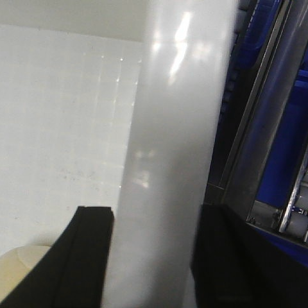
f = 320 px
Input: Distance of the pale yellow bun @ <12, 279> from the lens? No need to be exact.
Output: Approx. 10 in
Input: How far into the scene is the point at <119, 27>, counting from the camera? No need to be exact.
Output: Approx. 10 in
Input: Is the camera more than 29 in away from the point at <83, 101>? Yes or no?
Output: No
Input: Find the depth of the point at <54, 78>. No need to be exact.
Output: Approx. 12 in
Input: What depth would a depth sensor at the camera report for the point at <138, 100>? No need to be exact.
Output: Approx. 3 in
Input: From the camera, how far is the point at <303, 223>? No need to be exact.
Output: Approx. 16 in
Input: what is distance of the point at <20, 177> to the camera
No need to be exact.
Output: Approx. 12 in
